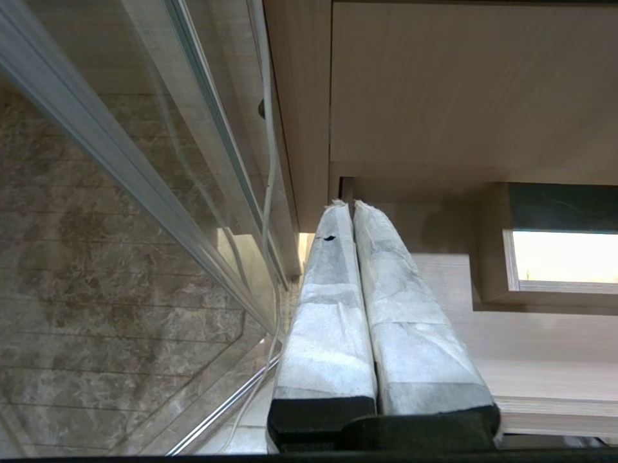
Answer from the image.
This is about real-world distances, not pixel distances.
**Measure how far point (606, 110) and point (449, 179) are from each other.**
About 239 millimeters.

**Point (543, 67) closer than 200 millimeters to the lens?**
No.

**Point (606, 110) or point (449, 179), which one's closer?**
Point (606, 110).

**How much distance separates the camera from point (533, 227)?**
About 862 millimeters.

